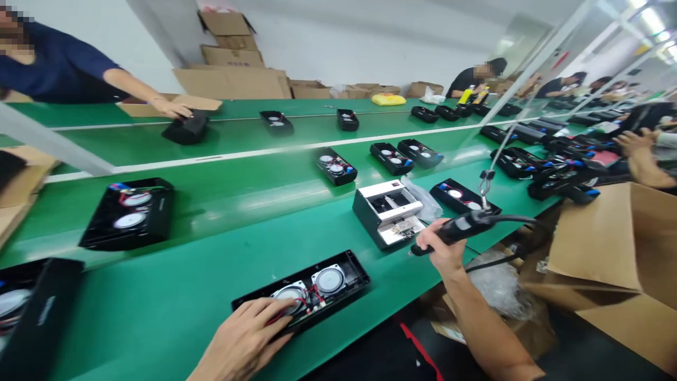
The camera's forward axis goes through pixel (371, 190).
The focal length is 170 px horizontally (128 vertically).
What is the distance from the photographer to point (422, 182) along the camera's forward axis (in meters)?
0.735

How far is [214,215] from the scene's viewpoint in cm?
50.9

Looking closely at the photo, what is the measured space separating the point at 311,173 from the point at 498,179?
0.823 m

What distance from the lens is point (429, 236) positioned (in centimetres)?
28.9

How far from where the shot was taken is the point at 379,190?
41.7 centimetres

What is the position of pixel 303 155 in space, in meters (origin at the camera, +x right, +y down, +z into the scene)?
(-0.258, -0.174, 0.631)

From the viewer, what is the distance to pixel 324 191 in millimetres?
609

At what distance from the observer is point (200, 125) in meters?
0.716

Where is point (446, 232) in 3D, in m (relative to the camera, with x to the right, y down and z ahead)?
(0.125, 0.092, 0.276)

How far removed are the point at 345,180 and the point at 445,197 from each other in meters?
0.368

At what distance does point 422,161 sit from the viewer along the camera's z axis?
762mm

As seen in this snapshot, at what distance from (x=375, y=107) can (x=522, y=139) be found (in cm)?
113.1

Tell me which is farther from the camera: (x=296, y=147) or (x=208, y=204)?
(x=296, y=147)

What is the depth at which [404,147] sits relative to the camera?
79.6 cm

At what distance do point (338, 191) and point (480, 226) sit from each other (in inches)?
18.91

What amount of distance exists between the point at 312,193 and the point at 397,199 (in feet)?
1.020

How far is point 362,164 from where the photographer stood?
2016mm

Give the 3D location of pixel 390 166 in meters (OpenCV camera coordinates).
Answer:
(0.074, -0.126, 0.670)

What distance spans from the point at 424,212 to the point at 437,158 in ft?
1.530
